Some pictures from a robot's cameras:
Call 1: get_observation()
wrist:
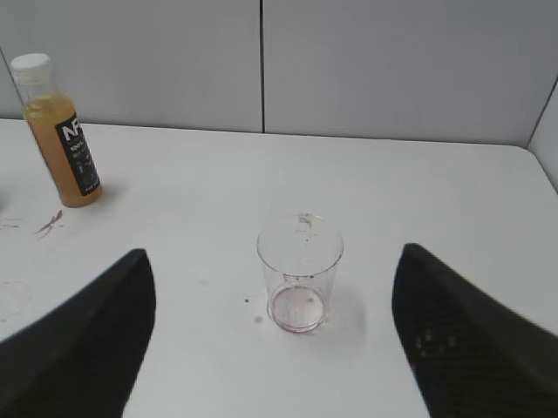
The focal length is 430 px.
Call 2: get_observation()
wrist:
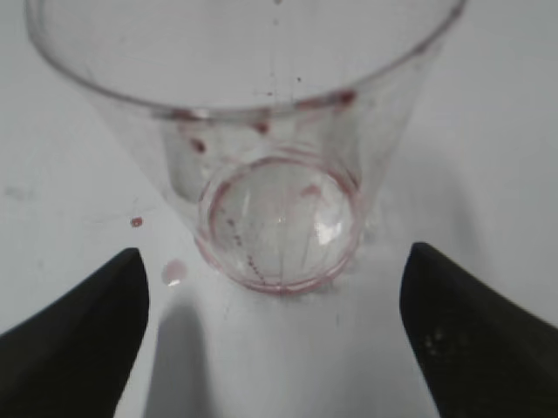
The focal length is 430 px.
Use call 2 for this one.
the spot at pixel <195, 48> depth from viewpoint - 19 centimeters.
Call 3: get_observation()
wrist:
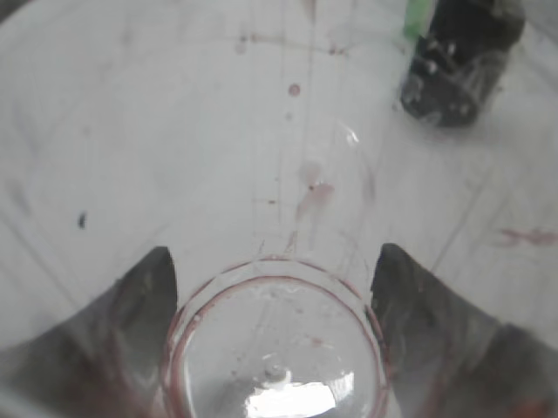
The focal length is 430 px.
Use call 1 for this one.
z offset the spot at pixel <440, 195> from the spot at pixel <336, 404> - 18 centimeters.
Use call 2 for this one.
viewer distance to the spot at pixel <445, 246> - 13 centimeters.
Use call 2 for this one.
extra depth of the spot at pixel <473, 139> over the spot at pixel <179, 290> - 2 centimeters.
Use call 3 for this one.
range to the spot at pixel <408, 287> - 10 centimeters.
